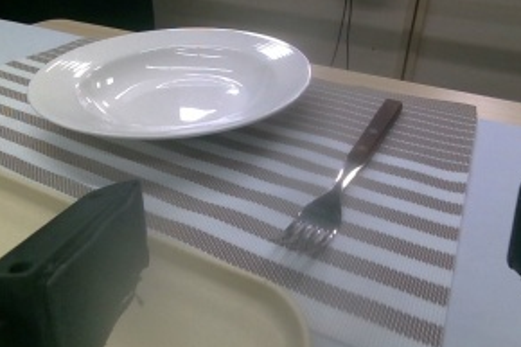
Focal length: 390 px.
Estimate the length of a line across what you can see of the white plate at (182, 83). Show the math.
Real size ~ 20.1 cm
Edge pixels: (31, 83), (308, 83)
Size in pixels = 308 - 31 = 277 px
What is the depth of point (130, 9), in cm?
119.9
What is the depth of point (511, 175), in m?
0.26
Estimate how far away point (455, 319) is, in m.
0.17
